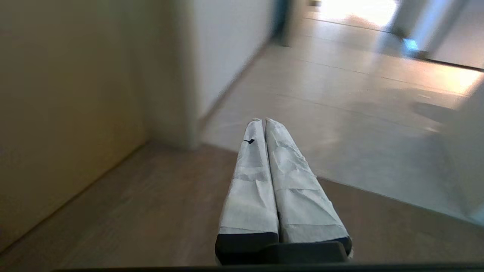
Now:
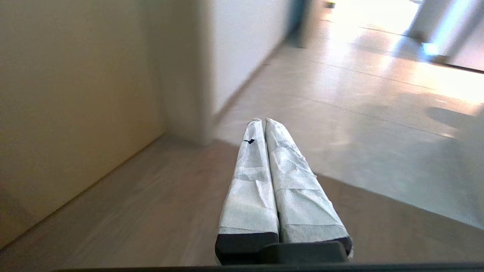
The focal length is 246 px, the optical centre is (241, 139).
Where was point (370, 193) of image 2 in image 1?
[360, 191]
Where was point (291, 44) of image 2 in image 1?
[276, 43]
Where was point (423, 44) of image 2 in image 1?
[405, 40]
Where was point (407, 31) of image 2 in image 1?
[389, 28]
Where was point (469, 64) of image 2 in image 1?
[449, 59]
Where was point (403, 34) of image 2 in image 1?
[385, 31]
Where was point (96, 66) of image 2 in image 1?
[72, 73]
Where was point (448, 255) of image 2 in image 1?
[437, 248]
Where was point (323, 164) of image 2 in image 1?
[313, 164]
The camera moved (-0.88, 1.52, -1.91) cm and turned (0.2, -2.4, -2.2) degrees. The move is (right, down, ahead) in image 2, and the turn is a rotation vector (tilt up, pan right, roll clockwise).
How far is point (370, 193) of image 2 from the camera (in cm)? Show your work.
In image 1: (360, 191)
Lens distortion: small
Without the rotation = (360, 191) rotated by (-0.2, 2.4, 2.2) degrees = (371, 198)
Disparity in y = 198 - 193 = 5 px, too small to triangulate
Depth by eye ≈ 108.1 cm
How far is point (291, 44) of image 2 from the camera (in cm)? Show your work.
In image 1: (276, 43)
Lens distortion: small
Without the rotation = (276, 43) rotated by (-0.2, 2.4, 2.2) degrees = (290, 45)
Disparity in x = 290 - 291 = -1 px, too small to triangulate
Depth by eye ≈ 229.3 cm
